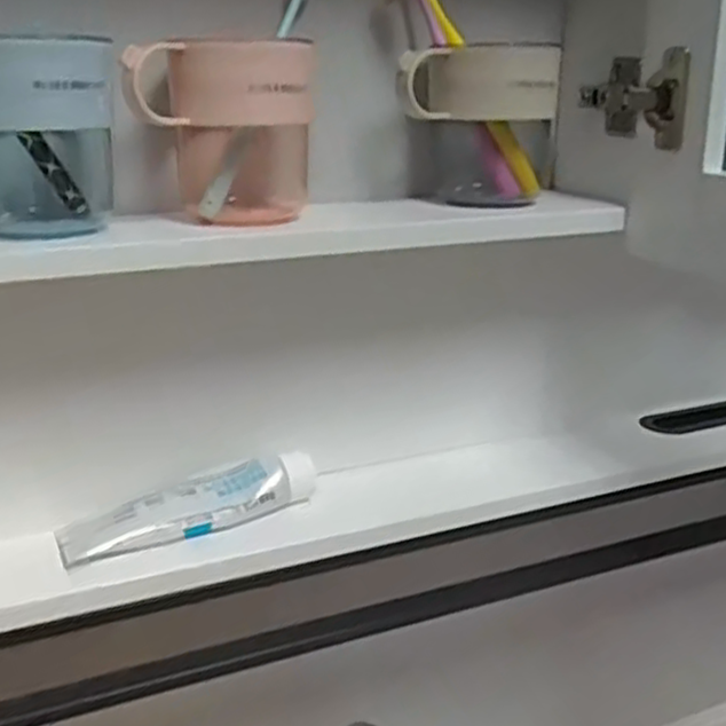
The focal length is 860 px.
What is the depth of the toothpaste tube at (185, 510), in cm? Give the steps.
Edge pixels: (57, 547), (314, 471)
True size ≈ 17.0 cm
Size in the image = √((314 - 57)² + (547 - 471)²) = 268 px
Distance = focal length × true size / size in the image = 860 × 17.0 / 268 = 54.6 cm
